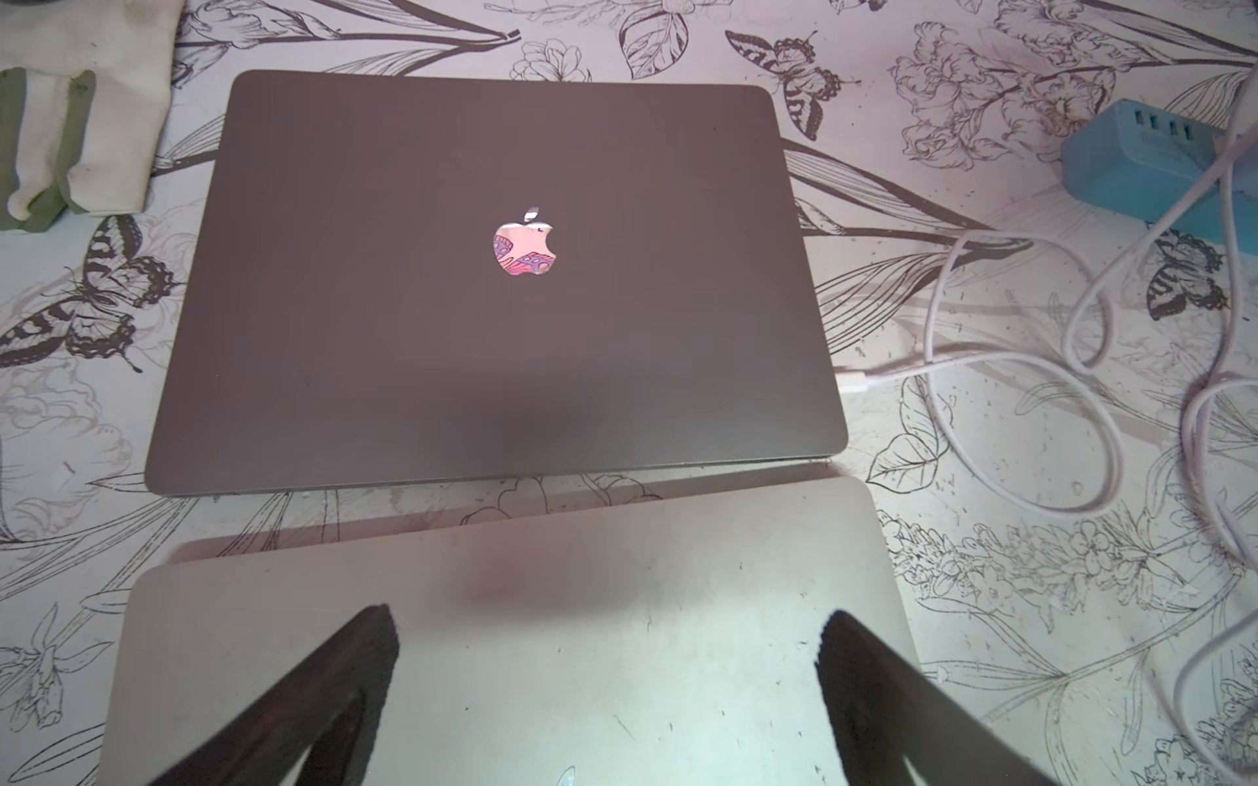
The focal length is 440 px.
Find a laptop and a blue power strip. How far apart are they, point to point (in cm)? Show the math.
Laptop: at (500, 282), depth ≈ 21.6 cm
Blue power strip: at (1124, 181), depth ≈ 26.7 cm
Gap in the image plane ≈ 37.3 cm
Depth gap = 26.7 − 21.6 = 5.1 cm
Distance = √(gap in the image plane² + depth gap²) = √(37.3² + 5.1²) = 37.6 cm
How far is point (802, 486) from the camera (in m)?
0.198
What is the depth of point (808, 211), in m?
0.262
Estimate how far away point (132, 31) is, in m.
0.247
